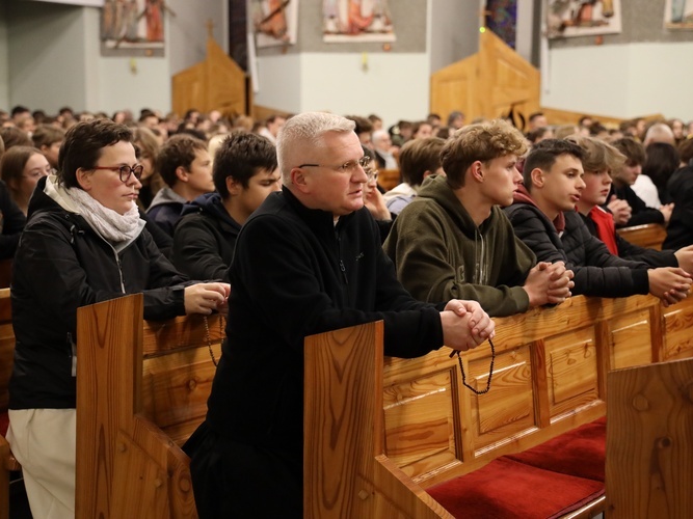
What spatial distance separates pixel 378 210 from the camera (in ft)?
14.2

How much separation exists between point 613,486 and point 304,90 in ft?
51.8

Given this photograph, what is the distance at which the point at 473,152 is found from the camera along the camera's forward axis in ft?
11.0

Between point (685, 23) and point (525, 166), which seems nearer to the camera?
point (525, 166)

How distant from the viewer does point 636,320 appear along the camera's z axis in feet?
13.2

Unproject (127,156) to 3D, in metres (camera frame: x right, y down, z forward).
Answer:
(-0.73, -0.34, 3.07)

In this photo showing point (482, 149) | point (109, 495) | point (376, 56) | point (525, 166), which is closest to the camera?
point (109, 495)

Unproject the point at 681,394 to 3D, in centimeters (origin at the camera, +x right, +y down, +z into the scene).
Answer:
(74, 30, 207)

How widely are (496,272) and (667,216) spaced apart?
11.0ft

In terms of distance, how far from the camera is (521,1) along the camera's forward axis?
17.8 meters

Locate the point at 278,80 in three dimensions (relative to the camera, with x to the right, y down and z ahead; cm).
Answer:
(-132, -350, 1813)

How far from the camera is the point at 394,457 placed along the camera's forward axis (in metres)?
2.85

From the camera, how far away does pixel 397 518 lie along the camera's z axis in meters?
2.24

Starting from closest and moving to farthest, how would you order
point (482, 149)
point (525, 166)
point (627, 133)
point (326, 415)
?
point (326, 415), point (482, 149), point (525, 166), point (627, 133)

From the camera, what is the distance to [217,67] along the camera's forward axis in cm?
1956

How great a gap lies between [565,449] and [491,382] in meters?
0.41

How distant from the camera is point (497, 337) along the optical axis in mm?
3172

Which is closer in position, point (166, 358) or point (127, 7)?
point (166, 358)

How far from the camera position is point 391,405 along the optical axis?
281 centimetres

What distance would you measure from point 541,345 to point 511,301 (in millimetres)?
325

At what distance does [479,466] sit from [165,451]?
3.65 ft

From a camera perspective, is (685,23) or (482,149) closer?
(482,149)

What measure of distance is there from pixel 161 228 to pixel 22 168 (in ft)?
4.76
